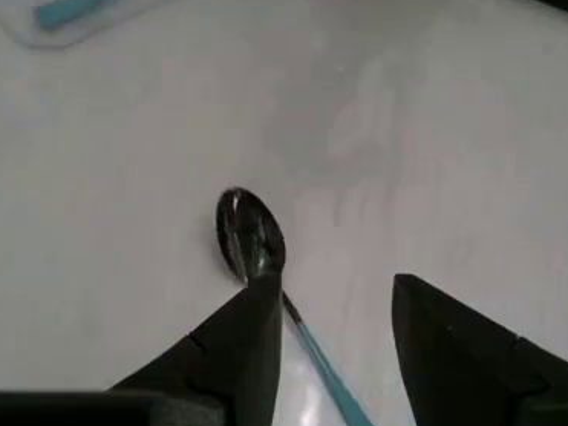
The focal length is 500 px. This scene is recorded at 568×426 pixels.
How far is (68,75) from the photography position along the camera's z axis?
1.147 feet

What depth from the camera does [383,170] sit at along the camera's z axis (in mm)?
377

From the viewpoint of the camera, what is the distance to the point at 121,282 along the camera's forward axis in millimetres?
299

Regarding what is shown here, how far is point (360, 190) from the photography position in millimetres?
365

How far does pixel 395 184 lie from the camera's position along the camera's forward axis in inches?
14.74

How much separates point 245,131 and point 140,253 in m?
0.119

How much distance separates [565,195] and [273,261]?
0.874 feet

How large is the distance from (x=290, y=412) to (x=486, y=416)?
0.799 feet

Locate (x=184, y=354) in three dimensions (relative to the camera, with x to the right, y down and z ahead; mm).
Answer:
(-14, 20, 69)

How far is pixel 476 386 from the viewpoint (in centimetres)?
6.7

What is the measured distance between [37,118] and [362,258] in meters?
0.238

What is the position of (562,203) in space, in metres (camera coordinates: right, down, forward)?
(0.230, -0.008, 0.405)

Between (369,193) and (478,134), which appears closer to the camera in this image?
(369,193)

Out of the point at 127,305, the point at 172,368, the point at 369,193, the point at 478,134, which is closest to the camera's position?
the point at 172,368

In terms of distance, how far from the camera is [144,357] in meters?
0.284

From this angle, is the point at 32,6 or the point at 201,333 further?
the point at 32,6

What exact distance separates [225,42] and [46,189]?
17.9cm

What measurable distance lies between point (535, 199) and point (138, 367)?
325mm

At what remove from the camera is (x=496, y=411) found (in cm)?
6.2

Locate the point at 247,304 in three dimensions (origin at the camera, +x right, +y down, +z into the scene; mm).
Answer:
(-6, 16, 87)

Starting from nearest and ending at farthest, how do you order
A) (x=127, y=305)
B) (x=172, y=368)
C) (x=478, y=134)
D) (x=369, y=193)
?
(x=172, y=368) → (x=127, y=305) → (x=369, y=193) → (x=478, y=134)

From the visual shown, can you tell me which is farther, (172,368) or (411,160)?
(411,160)

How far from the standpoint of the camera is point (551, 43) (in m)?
0.489
